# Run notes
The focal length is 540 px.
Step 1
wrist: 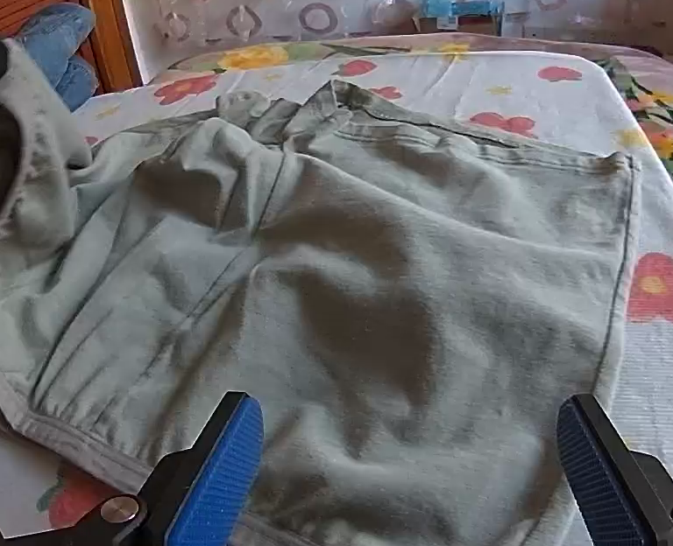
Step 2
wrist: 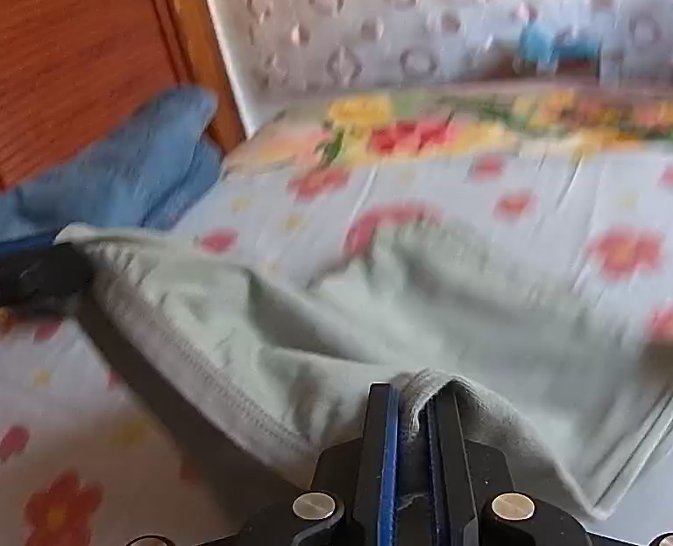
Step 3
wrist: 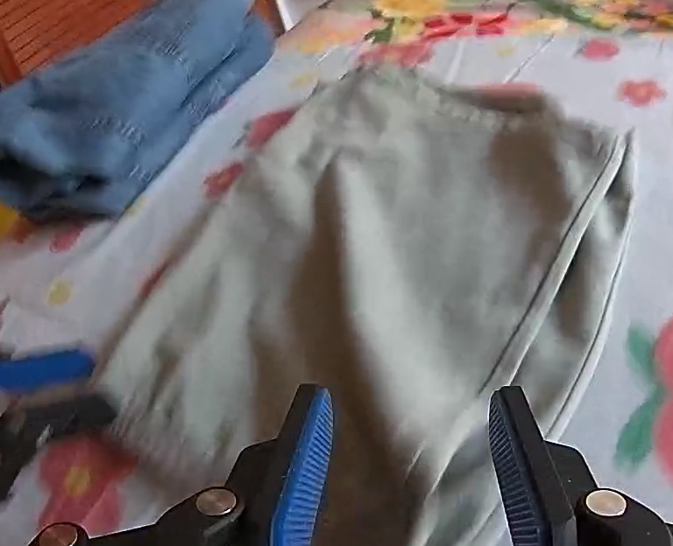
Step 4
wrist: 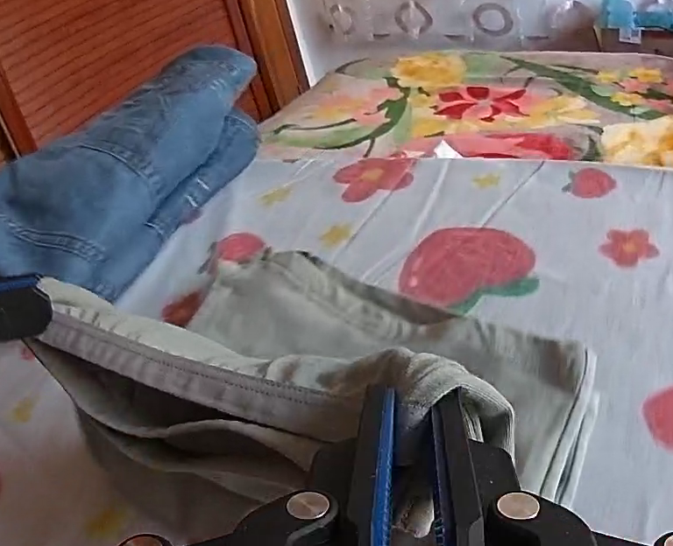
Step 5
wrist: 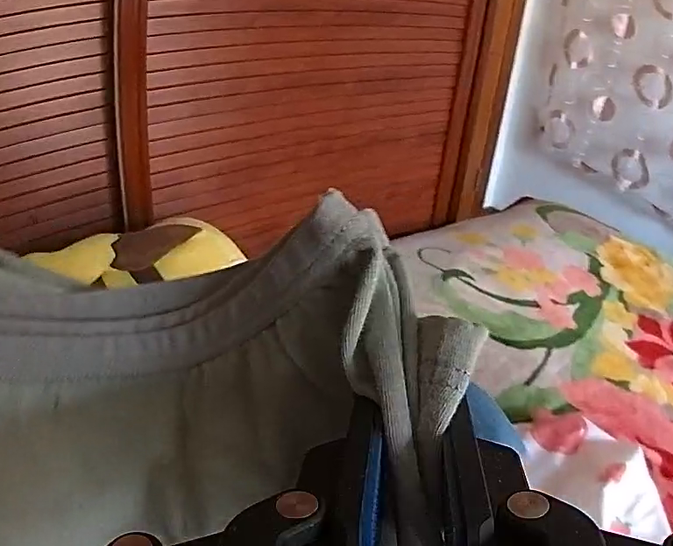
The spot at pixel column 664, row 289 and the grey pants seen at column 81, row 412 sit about 1087 millimetres from each other.
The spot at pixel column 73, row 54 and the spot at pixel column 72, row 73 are 27 millimetres apart.
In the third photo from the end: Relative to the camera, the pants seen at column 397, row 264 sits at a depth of 263 millimetres.
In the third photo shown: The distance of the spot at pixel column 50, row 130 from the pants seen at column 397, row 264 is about 296 millimetres.
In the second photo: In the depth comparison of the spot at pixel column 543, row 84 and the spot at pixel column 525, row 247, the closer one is the spot at pixel column 525, row 247.
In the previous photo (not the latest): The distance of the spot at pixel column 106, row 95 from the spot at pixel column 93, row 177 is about 736 millimetres.
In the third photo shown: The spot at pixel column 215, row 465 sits 215 millimetres from the camera.
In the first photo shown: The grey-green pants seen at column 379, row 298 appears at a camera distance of 180 millimetres.
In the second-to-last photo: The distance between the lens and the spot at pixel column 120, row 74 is 1015 millimetres.
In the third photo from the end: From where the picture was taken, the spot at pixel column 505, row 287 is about 235 millimetres away.
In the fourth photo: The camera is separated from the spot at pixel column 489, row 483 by 88 millimetres.
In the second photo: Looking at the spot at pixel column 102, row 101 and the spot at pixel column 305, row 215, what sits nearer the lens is the spot at pixel column 305, row 215.
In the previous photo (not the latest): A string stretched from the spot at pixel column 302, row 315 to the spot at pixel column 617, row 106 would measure 963 millimetres.
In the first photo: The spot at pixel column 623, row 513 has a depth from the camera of 71 millimetres.
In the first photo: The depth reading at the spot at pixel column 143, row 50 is 2225 millimetres.
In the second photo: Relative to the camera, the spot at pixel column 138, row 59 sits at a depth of 1229 millimetres.
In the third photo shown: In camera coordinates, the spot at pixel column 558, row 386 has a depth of 200 millimetres.
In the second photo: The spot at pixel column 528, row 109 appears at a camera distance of 1274 millimetres.
